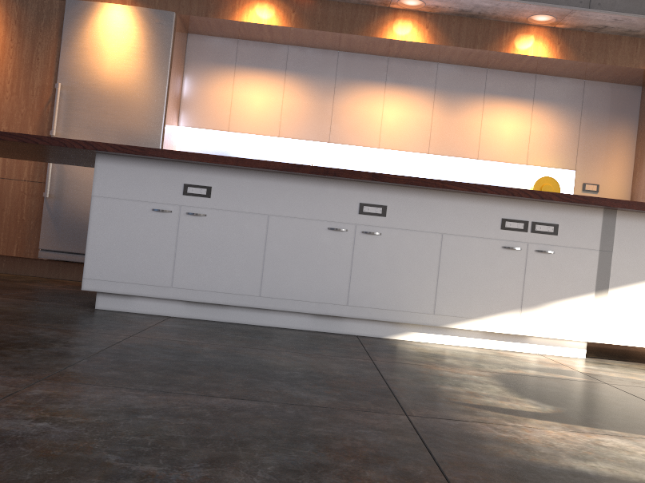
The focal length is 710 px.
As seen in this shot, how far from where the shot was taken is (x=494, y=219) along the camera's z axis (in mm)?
4195

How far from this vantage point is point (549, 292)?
4.20 m

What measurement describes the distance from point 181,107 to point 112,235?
296cm

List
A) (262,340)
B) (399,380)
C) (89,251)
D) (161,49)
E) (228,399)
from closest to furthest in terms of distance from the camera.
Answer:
(228,399) < (399,380) < (262,340) < (89,251) < (161,49)

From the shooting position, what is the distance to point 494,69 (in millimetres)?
6892

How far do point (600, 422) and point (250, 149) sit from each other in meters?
5.23

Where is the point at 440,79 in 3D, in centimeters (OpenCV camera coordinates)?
(115, -158, 688)

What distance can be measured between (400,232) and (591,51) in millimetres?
3384

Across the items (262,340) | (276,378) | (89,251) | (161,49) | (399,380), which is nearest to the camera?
(276,378)

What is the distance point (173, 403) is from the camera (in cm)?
199

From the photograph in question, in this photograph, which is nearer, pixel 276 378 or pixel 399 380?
pixel 276 378

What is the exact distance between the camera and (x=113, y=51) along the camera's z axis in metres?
6.19

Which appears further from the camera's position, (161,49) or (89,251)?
(161,49)

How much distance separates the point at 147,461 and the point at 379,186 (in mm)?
2923

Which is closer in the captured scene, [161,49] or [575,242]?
[575,242]

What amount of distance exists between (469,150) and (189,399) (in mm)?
5326

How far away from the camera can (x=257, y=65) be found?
22.4ft

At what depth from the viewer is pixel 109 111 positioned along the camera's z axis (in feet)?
20.3

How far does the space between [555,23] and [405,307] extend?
11.5ft

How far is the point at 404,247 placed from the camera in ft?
13.7

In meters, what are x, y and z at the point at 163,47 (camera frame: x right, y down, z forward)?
(-1.39, -1.70, 6.23)

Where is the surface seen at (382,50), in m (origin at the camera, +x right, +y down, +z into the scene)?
(0.57, -1.80, 6.70)

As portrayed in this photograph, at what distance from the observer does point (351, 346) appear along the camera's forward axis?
3651 millimetres
